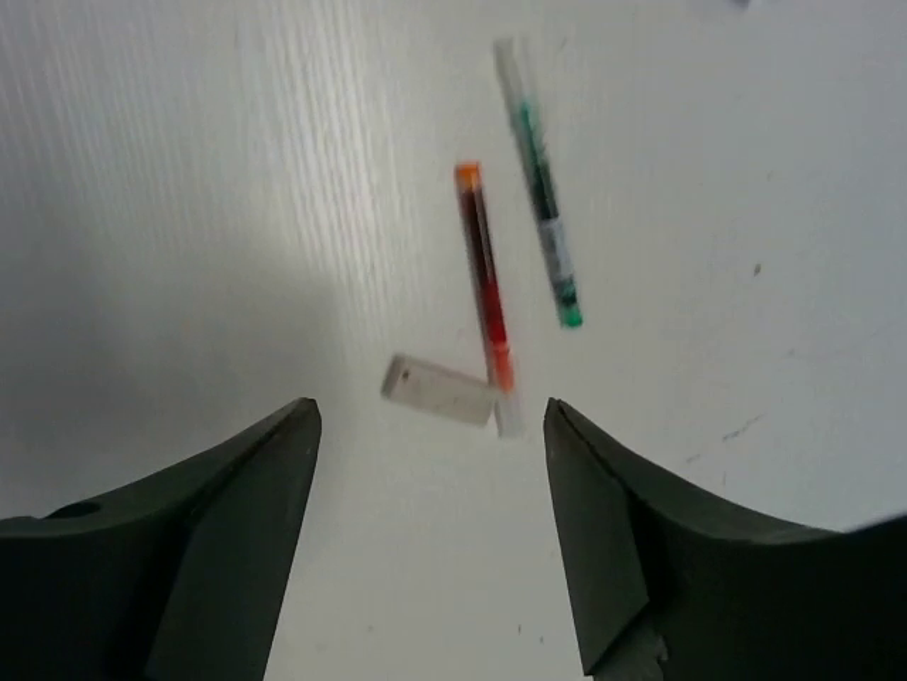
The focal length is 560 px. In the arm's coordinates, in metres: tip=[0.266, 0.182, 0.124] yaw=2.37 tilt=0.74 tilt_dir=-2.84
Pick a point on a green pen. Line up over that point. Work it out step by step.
Green pen: pixel (542, 186)
Where the gripper would land: (337, 326)
Gap right in the image ≈ 0.098 m
Gap up in the image ≈ 0.064 m
Image right, in the arm's axes = (cos(yaw), sin(yaw)) = (cos(2.37), sin(2.37)) = (-0.717, 0.697)
Image up, in the arm's axes = (-sin(yaw), cos(yaw)) = (-0.697, -0.717)
Move = gap right × image right + gap up × image up = 0.098 × (-0.717, 0.697) + 0.064 × (-0.697, -0.717) = (-0.115, 0.022) m
Target = tip + move = (0.266, 0.182) + (-0.115, 0.022) = (0.151, 0.204) m
Distance to move = √((-0.115)² + 0.022²) = 0.117 m
Already lined up (within 0.02 m)? 0.117 ≥ 0.02, so no
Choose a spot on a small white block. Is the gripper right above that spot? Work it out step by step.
Small white block: pixel (441, 393)
Where the gripper would land: (337, 326)
Gap right in the image ≈ 0.047 m
Gap up in the image ≈ -0.035 m
Image right, in the arm's axes = (cos(yaw), sin(yaw)) = (cos(2.37), sin(2.37)) = (-0.717, 0.697)
Image up, in the arm's axes = (-sin(yaw), cos(yaw)) = (-0.697, -0.717)
Move = gap right × image right + gap up × image up = 0.047 × (-0.717, 0.697) + (-0.035) × (-0.697, -0.717) = (-0.009, 0.058) m
Target = tip + move = (0.266, 0.182) + (-0.009, 0.058) = (0.257, 0.240) m
Distance to move = √((-0.009)² + 0.058²) = 0.059 m
Lined up (within 0.02 m)? 0.059 ≥ 0.02, so no
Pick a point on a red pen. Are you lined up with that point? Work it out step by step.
Red pen: pixel (482, 277)
Where the gripper would land: (337, 326)
Gap right in the image ≈ 0.070 m
Gap up in the image ≈ 0.020 m
Image right, in the arm's axes = (cos(yaw), sin(yaw)) = (cos(2.37), sin(2.37)) = (-0.717, 0.697)
Image up, in the arm's axes = (-sin(yaw), cos(yaw)) = (-0.697, -0.717)
Move = gap right × image right + gap up × image up = 0.070 × (-0.717, 0.697) + 0.020 × (-0.697, -0.717) = (-0.064, 0.034) m
Target = tip + move = (0.266, 0.182) + (-0.064, 0.034) = (0.202, 0.216) m
Distance to move = √((-0.064)² + 0.034²) = 0.072 m
Lined up (within 0.02 m)? 0.072 ≥ 0.02, so no
